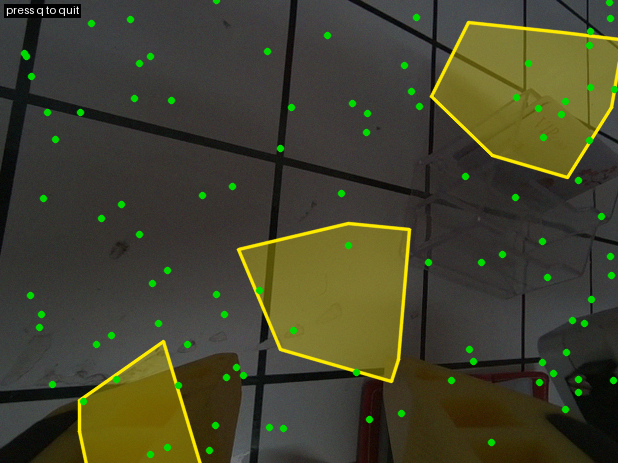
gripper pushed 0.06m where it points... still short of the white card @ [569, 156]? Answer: Yes.
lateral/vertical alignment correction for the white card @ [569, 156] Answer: 0.140m to the right, 0.019m up.
